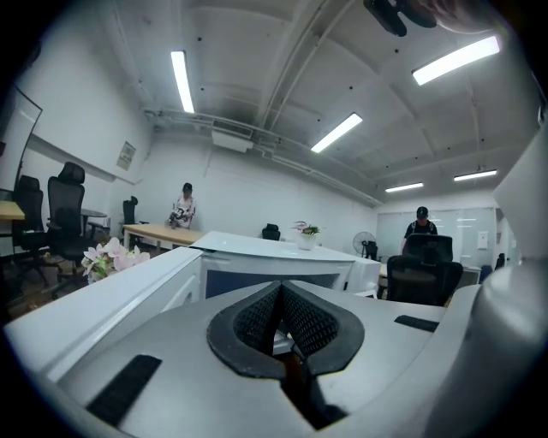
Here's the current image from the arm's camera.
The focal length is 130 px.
farther object (point (x=298, y=117) | point (x=306, y=216)) ... point (x=306, y=216)
camera-to-point (x=269, y=249) distance ... 1.0 ft
estimated depth of point (x=229, y=191) ... 11.0 ft
more distant: point (x=300, y=155) or point (x=372, y=128) ... point (x=300, y=155)
point (x=304, y=107) distance from lens ... 7.6 ft
point (x=298, y=117) to point (x=372, y=128) dist ... 6.2 ft
